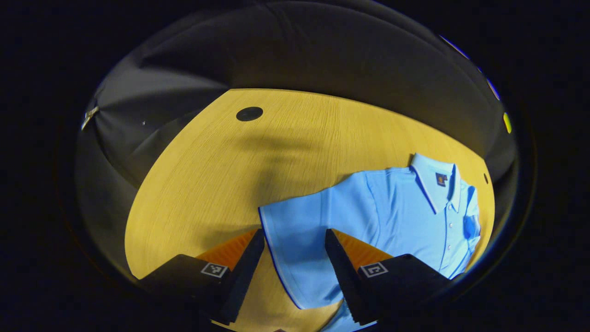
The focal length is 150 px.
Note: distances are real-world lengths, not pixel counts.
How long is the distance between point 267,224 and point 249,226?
2.1cm

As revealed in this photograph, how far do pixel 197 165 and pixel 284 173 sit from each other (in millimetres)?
134

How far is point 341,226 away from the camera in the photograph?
14.7 centimetres

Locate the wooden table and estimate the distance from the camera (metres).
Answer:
(239, 170), 0.188 metres

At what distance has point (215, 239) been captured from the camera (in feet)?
0.430

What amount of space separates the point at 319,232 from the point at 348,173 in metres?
0.095

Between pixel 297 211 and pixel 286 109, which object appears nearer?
pixel 297 211

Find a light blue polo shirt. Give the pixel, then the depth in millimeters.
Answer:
(396, 216), 147 millimeters

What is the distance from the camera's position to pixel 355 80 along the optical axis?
9.47 inches

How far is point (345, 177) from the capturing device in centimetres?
18.8

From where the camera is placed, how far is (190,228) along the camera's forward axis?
132 millimetres

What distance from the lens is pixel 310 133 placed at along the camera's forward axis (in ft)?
0.775

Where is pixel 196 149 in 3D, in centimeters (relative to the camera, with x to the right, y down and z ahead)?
(-17.1, -3.8, 20.6)

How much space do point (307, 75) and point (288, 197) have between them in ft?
0.924

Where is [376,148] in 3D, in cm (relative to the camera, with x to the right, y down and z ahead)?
(13.1, -4.0, 22.3)

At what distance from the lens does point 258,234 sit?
0.127 metres

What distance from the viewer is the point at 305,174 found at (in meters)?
0.189

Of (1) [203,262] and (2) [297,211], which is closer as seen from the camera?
(1) [203,262]

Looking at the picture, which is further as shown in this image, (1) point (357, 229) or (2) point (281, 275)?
(1) point (357, 229)
